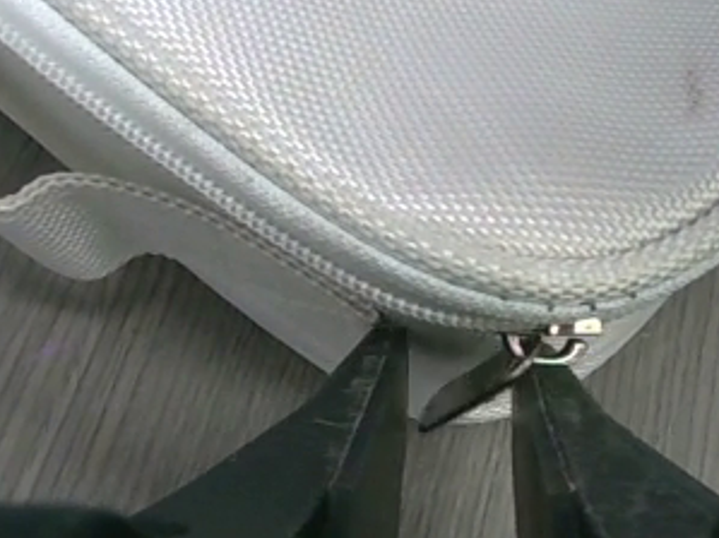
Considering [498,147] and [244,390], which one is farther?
[244,390]

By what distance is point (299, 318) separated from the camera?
0.584 feet

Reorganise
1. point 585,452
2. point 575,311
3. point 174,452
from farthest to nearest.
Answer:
point 174,452 → point 575,311 → point 585,452

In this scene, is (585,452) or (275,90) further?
(275,90)

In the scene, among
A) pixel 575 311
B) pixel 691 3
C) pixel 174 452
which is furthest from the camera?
pixel 174 452

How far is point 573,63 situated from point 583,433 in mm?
55

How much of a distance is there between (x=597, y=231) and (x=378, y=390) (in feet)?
0.11

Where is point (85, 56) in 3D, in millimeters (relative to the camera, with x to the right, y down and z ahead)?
(-34, -27, 122)

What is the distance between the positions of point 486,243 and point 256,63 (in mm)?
38

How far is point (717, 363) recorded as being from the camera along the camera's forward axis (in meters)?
0.20

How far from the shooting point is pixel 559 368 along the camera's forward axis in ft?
0.40

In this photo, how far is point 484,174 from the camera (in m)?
0.12

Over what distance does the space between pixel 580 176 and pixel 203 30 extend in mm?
52

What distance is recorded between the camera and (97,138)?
14.8cm

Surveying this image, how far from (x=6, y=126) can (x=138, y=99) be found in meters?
0.11

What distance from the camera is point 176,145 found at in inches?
4.74

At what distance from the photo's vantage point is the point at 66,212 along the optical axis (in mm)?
158

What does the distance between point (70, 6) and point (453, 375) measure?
78 millimetres

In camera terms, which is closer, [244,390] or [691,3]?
[691,3]

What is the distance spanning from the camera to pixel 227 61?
122 millimetres

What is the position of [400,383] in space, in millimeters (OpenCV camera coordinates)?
(6, 15, 128)

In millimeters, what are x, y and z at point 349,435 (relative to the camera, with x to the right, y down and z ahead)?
(-1, 17, 100)

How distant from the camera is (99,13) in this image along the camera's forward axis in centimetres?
12.2
